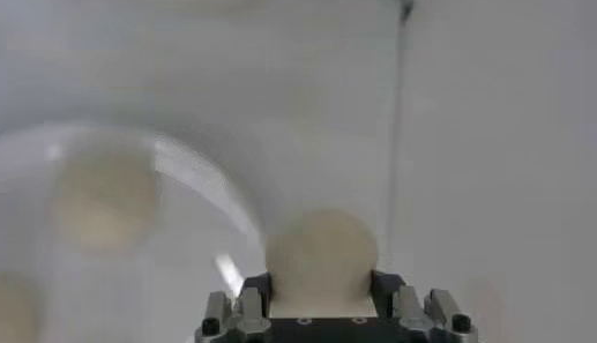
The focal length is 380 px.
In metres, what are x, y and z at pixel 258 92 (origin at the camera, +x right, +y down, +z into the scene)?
(-0.040, -0.078, 0.389)

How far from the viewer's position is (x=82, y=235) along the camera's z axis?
12.39 inches

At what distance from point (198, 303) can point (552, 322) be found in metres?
0.352

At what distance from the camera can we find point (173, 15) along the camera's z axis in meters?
0.359

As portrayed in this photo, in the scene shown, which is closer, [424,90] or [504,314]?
[504,314]

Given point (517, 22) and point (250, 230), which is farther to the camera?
point (517, 22)

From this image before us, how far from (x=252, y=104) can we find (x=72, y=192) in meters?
0.178

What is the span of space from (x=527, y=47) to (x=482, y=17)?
0.200ft

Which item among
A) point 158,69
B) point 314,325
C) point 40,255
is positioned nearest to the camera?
point 314,325

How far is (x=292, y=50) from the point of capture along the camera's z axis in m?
0.408

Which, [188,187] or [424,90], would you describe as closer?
[188,187]

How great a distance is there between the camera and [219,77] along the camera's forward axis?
0.374 metres

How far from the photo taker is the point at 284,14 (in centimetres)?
40.6

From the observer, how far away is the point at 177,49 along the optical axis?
1.176ft

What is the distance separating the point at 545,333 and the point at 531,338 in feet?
0.058

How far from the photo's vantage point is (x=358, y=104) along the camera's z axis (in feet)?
1.438

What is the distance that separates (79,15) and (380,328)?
1.117 ft

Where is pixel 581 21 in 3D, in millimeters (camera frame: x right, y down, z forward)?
(334, -177, 451)

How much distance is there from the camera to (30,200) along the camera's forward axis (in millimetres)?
301

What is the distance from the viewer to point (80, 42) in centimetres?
32.6

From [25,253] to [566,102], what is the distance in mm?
548

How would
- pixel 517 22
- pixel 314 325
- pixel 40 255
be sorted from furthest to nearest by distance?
pixel 517 22, pixel 40 255, pixel 314 325

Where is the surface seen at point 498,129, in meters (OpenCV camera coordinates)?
(0.215, -0.045, 0.408)
